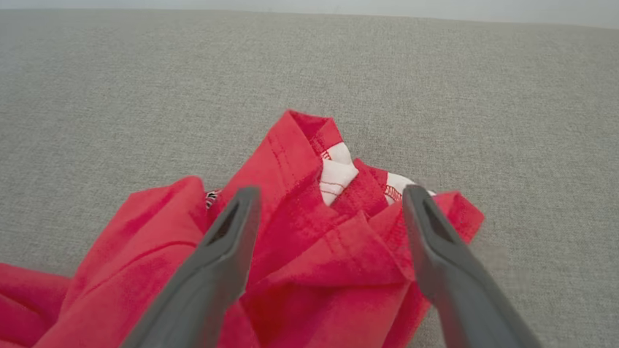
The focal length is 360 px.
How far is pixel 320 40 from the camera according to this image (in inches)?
12.55

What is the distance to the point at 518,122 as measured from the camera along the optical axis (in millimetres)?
227

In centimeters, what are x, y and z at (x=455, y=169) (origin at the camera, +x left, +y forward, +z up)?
(-8.6, 20.4, 0.2)

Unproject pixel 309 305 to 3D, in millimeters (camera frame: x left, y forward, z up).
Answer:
(0, 138, -50)

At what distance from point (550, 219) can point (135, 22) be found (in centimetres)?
40.2

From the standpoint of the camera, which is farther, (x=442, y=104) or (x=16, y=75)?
(x=16, y=75)

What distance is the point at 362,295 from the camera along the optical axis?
5.16 inches

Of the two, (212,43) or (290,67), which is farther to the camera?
(212,43)

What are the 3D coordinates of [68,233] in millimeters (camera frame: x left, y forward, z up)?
(126, 198, -31)

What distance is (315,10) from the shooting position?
20.64 inches

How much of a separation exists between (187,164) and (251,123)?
0.05 metres

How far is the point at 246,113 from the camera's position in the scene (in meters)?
0.25

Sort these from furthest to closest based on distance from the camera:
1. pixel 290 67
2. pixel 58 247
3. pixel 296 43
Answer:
1. pixel 296 43
2. pixel 290 67
3. pixel 58 247

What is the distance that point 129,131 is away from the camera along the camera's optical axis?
0.24 m

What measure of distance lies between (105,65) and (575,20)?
0.58 m

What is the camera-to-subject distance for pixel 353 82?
0.27m

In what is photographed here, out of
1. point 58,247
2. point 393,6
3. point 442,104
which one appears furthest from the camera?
point 393,6

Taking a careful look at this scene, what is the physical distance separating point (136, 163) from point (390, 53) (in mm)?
209

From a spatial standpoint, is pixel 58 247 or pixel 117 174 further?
pixel 117 174

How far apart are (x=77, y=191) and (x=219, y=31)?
0.20 metres

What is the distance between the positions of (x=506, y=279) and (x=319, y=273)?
96 millimetres

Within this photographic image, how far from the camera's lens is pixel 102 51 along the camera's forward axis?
320 mm

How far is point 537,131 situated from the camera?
0.726ft
